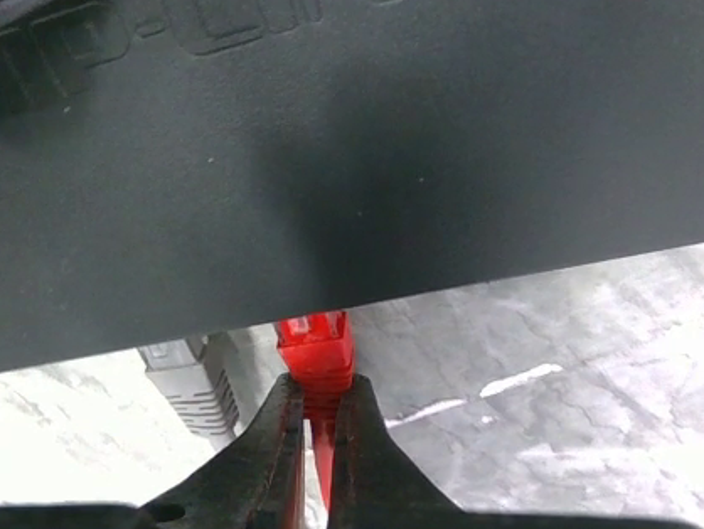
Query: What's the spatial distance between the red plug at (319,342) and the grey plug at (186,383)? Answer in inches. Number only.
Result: 1.2
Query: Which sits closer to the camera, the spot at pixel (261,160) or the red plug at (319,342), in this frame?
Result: spot at pixel (261,160)
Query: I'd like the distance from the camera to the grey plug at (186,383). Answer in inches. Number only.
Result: 5.3
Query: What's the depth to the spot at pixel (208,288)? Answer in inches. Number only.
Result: 4.4
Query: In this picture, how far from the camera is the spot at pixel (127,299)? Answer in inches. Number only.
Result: 4.5
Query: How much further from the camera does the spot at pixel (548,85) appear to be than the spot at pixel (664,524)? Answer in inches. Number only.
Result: 2.2
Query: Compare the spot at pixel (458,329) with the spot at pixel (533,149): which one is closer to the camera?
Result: spot at pixel (533,149)
